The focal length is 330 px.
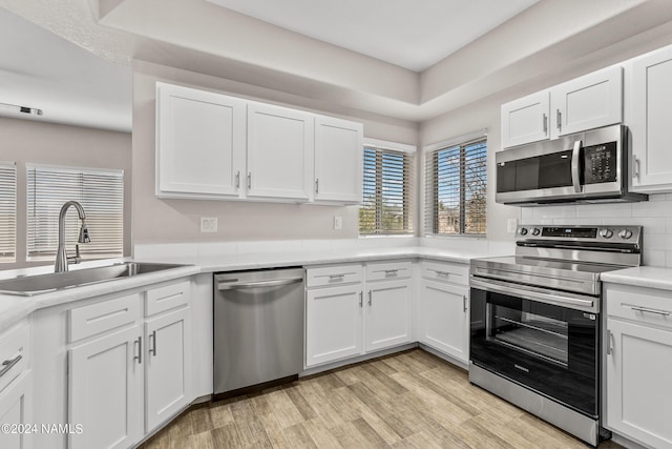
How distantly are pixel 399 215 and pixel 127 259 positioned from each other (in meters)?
2.75

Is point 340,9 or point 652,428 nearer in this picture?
point 652,428

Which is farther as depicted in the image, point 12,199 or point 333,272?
point 12,199

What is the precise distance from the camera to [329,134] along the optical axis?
2.92 m

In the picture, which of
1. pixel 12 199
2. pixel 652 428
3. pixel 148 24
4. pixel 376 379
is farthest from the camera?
pixel 12 199

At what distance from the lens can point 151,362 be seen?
1.75m

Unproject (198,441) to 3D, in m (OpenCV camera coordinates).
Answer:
(-0.75, 1.19, 1.78)

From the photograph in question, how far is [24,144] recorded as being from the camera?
4531mm

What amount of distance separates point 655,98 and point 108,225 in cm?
650

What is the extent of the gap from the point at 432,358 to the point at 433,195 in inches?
70.7

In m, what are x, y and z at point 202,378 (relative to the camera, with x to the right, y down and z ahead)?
(-0.86, 0.99, 2.10)

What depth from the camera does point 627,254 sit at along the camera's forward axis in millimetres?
2061

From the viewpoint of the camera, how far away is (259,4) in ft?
7.66

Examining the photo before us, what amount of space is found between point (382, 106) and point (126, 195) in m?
4.41

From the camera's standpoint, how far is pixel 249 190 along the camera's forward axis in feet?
8.37

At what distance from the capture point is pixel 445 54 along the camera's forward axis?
299 cm

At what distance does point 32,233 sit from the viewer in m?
4.64

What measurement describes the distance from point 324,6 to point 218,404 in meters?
2.87

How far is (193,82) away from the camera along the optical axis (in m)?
2.64

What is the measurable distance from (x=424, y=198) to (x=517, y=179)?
4.73ft

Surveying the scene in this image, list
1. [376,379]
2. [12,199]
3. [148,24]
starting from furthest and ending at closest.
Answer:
[12,199] → [376,379] → [148,24]

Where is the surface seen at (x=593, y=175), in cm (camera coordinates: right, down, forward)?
(159, -31, 201)

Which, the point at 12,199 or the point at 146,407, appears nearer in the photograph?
the point at 146,407
